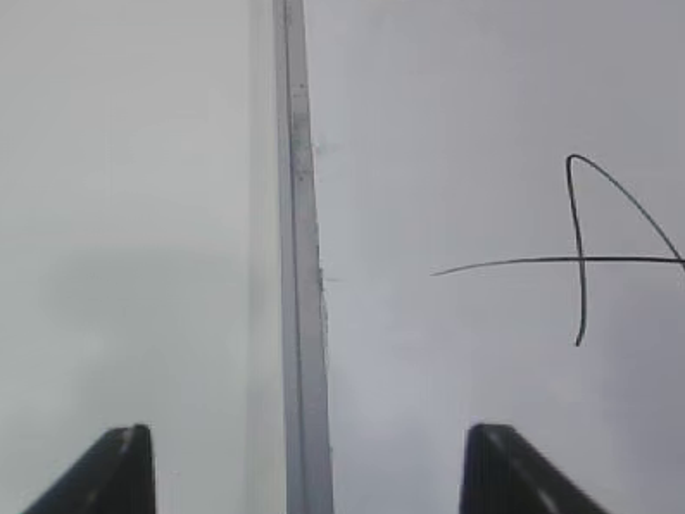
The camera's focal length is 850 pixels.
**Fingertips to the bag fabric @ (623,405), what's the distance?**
I can't find the bag fabric in this picture.

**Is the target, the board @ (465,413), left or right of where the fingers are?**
Right

